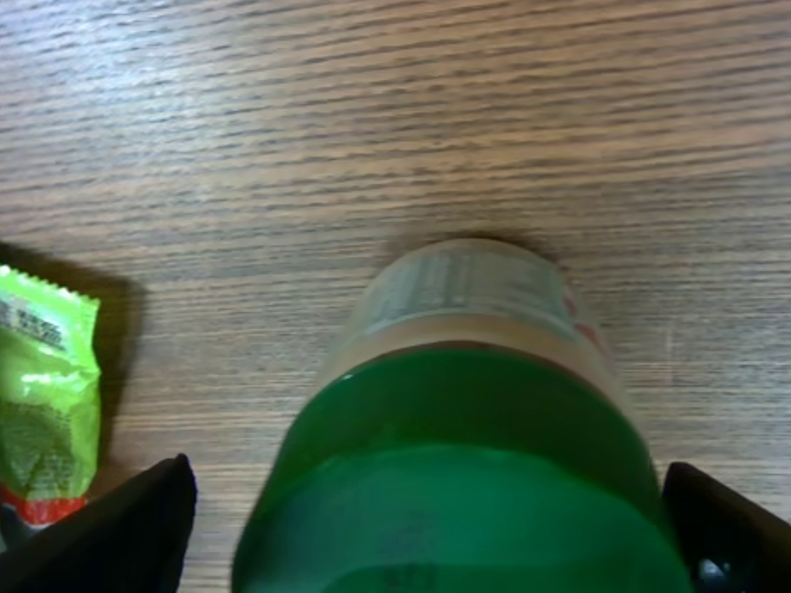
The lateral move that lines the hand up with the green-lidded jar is 5 millimeters right.
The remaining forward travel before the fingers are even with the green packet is 65 millimeters.
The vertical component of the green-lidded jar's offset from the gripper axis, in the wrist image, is 23 millimeters up.
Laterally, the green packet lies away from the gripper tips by 119 millimeters left.
